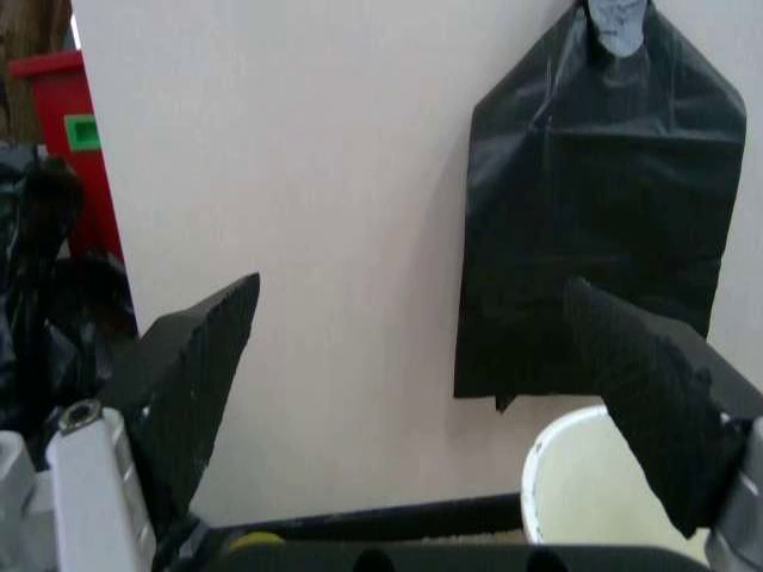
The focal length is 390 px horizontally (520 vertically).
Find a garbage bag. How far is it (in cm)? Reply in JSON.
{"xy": [608, 142], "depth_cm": 42.0}
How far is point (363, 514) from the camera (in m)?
0.60
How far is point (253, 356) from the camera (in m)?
0.53
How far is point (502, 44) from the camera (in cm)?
46.3
